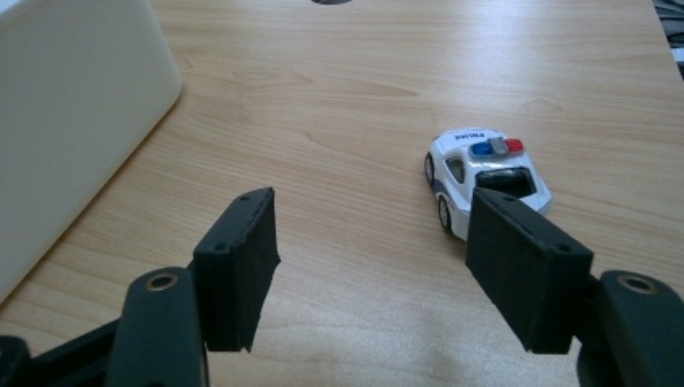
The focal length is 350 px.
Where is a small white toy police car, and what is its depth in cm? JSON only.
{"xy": [476, 157], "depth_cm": 14.0}
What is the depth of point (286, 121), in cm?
21.8
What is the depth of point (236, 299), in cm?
7.1
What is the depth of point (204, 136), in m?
0.217
